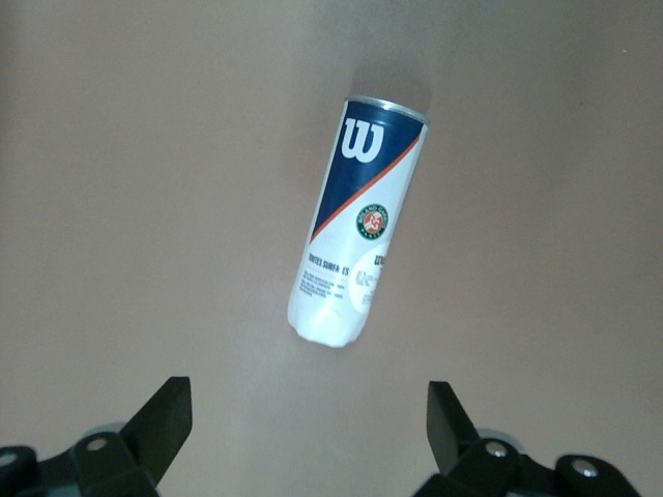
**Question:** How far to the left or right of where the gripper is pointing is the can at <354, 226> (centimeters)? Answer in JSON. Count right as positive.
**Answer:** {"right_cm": 2.6}

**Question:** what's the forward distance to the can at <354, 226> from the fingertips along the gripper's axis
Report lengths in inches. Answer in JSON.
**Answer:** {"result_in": 6.8}

